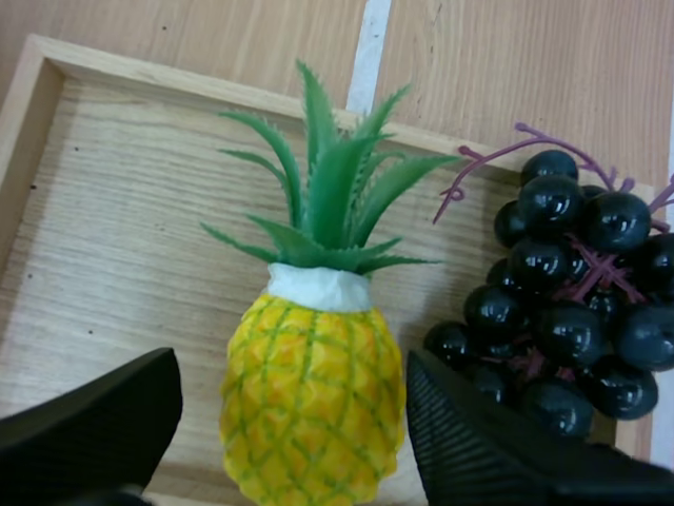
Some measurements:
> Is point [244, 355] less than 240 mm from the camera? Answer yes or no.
yes
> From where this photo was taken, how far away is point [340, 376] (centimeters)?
11.0 cm
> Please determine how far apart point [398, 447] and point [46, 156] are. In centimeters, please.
17.3 cm
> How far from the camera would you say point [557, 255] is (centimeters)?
13.8 cm
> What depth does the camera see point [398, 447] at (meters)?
0.123 m
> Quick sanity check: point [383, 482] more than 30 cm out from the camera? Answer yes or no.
no
